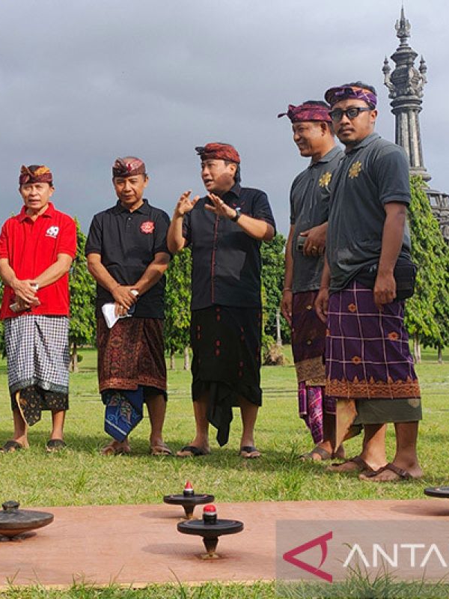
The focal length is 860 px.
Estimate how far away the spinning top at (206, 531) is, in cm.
315.6
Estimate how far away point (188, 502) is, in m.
3.85
